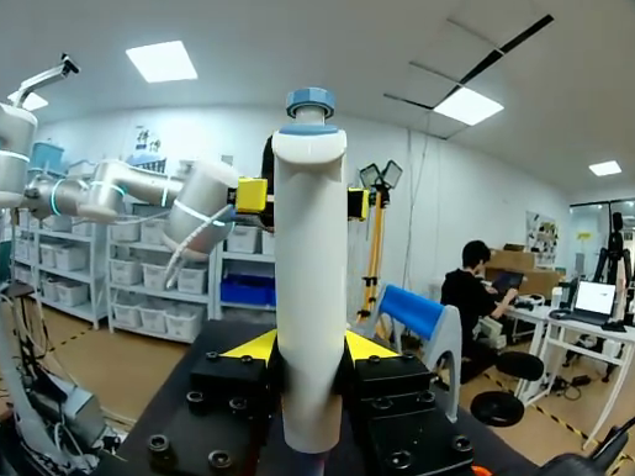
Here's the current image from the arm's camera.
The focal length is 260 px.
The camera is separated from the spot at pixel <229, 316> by 2.3 m.
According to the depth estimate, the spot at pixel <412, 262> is 2.9 m from the camera.
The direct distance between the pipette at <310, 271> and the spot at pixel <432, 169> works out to 3.4 m.
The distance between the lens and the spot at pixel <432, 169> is 3.0 m.
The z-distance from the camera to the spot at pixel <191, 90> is 2.3 m.
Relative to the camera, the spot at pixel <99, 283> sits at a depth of 2.0 m.
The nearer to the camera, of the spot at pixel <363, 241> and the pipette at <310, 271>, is the pipette at <310, 271>.
